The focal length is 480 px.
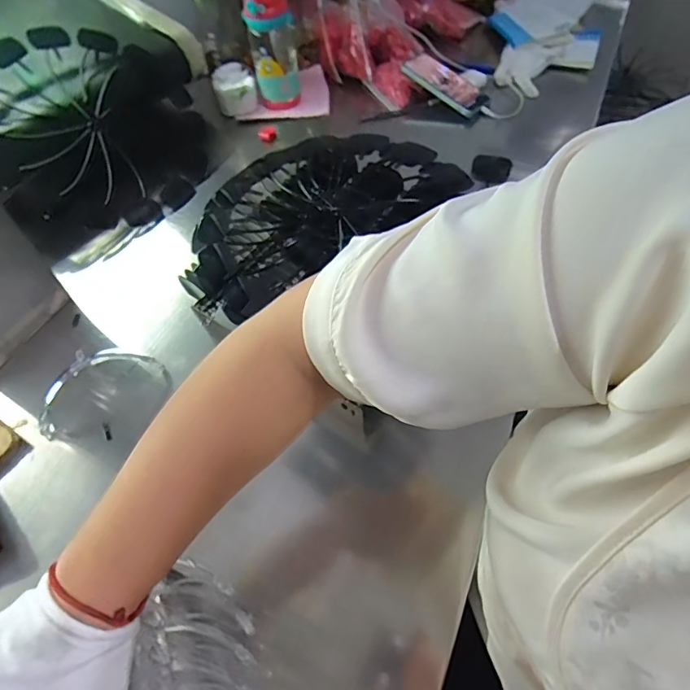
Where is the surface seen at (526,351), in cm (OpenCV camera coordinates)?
(7.5, 0.3, 19.9)

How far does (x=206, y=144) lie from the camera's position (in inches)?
32.27

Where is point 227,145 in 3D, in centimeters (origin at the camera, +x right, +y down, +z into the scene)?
(-24.7, -42.0, 101.4)

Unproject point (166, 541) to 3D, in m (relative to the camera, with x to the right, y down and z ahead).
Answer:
(-0.112, 0.123, 0.302)

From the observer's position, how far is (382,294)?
0.242 m

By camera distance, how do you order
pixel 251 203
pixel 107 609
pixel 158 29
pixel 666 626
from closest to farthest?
pixel 666 626 → pixel 107 609 → pixel 251 203 → pixel 158 29

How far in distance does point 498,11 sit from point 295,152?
70.2cm

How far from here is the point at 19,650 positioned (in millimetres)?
290

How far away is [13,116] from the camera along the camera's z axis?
68.8 cm

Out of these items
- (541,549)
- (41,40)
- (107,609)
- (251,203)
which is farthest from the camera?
(41,40)

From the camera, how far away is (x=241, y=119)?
88.9cm

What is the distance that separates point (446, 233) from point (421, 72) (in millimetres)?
753

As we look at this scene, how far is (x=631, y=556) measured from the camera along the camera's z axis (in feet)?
0.610

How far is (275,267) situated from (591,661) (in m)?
0.441

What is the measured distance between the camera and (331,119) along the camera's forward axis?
0.969 m

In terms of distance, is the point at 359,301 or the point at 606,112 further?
the point at 606,112

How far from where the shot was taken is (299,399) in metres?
0.293

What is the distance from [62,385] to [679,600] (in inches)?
23.34

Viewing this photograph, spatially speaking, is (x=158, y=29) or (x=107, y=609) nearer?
(x=107, y=609)

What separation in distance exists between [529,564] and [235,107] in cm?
88.9

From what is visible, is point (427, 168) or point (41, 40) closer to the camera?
point (427, 168)

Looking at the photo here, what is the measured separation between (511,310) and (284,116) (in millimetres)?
808

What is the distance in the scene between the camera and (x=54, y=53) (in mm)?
730
